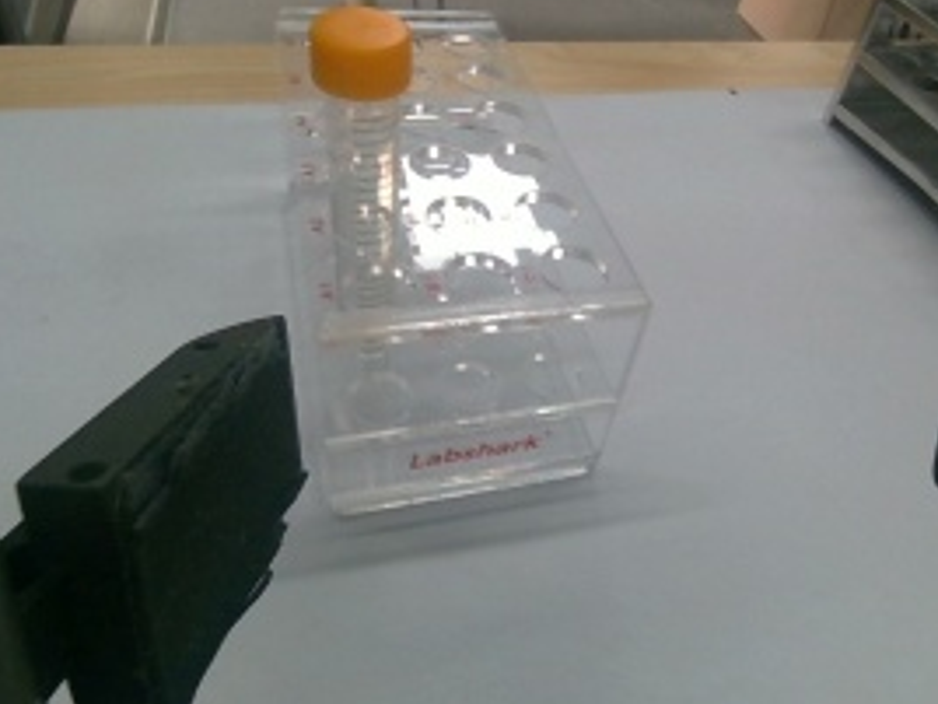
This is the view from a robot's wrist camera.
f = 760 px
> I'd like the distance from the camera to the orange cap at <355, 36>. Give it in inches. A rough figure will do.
~6 inches
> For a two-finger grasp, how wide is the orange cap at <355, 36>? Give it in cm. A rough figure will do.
~2 centimetres
